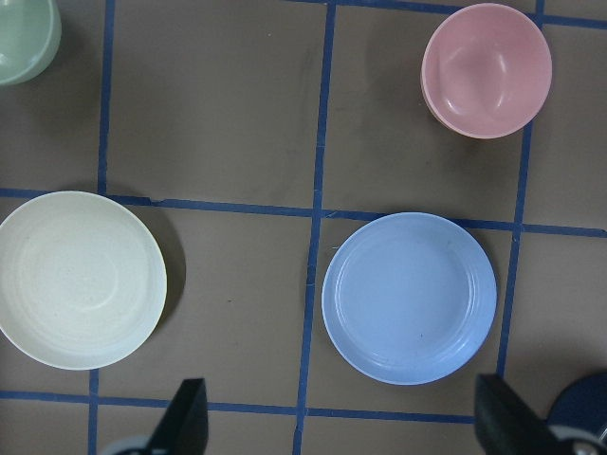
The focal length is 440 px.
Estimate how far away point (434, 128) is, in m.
0.508
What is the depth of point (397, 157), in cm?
51.0
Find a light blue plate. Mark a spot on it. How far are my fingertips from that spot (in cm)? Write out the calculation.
Where the fingertips would meet: at (337, 386), depth ~ 16.0 cm
Light blue plate: at (408, 298), depth ~ 52.3 cm
Ahead = object depth - fingertip depth = 52.3 - 16.0 = 36.3 cm
Right of the fingertips ~ 11.0 cm
Down from the fingertips ~ 2.6 cm
Straight-line distance = sqrt(ahead**2 + right**2 + down**2) = sqrt(36.3**2 + 11.0**2 + 2.6**2) = 38.0 cm
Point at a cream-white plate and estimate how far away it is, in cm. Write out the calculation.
Location: (78, 280)
Opposite edges: (83, 192), (83, 370)
Size in pixels = 370 - 192 = 178 px
Physical size ~ 19.9 cm
Distance from the camera = focal length * physical size / size in pixels = 440 * 19.9 / 178 = 49.2 cm
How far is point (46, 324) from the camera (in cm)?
50.4
